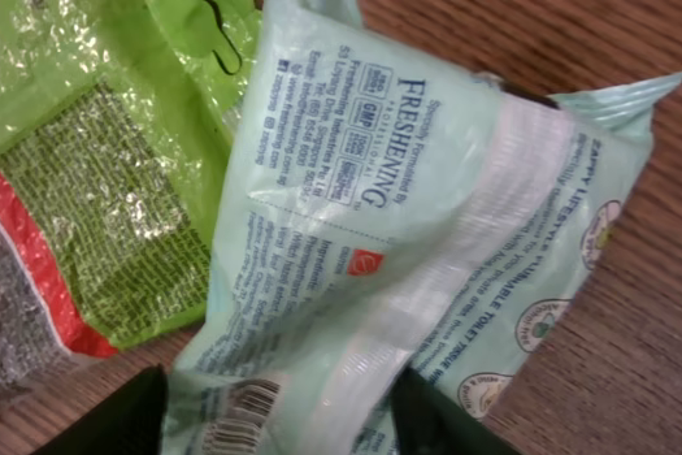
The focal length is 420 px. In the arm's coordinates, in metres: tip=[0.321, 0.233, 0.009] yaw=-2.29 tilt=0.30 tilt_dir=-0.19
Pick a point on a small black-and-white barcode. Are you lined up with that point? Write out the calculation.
Small black-and-white barcode: pixel (234, 433)
Spot straight below the gripper: (279, 387)
Offset right in the picture: about -0.009 m
Offset up in the picture: about -0.011 m
Picture right, in the arm's axes = (cos(yaw), sin(yaw)) = (cos(-2.29), sin(-2.29)) = (-0.659, -0.752)
Picture up, in the arm's axes = (-sin(yaw), cos(yaw)) = (0.752, -0.659)
Move = offset right * picture right + offset up * picture up = -0.009 * (-0.659, -0.752) + (-0.011) * (0.752, -0.659) = (-0.002, 0.014) m
Target = tip + move = (0.321, 0.233) + (-0.002, 0.014) = (0.319, 0.247) m
Length of the move = sqrt((-0.002)^2 + 0.014^2) = 0.014 m
Lined up (within 0.02 m)? 0.014 < 0.02, so yes
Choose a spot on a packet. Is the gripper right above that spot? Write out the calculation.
Packet: pixel (402, 167)
Spot straight below the gripper: (279, 387)
Offset right in the picture: about 0.022 m
Offset up in the picture: about 0.049 m
Picture right, in the arm's axes = (cos(yaw), sin(yaw)) = (cos(-2.29), sin(-2.29)) = (-0.659, -0.752)
Picture up, in the arm's axes = (-sin(yaw), cos(yaw)) = (0.752, -0.659)
Move = offset right * picture right + offset up * picture up = 0.022 * (-0.659, -0.752) + 0.049 * (0.752, -0.659) = (0.022, -0.049) m
Target = tip + move = (0.321, 0.233) + (0.022, -0.049) = (0.343, 0.184) m
Length of the move = sqrt(0.022^2 + (-0.049)^2) = 0.054 m
Lined up (within 0.02 m)? 0.054 >= 0.02, so no
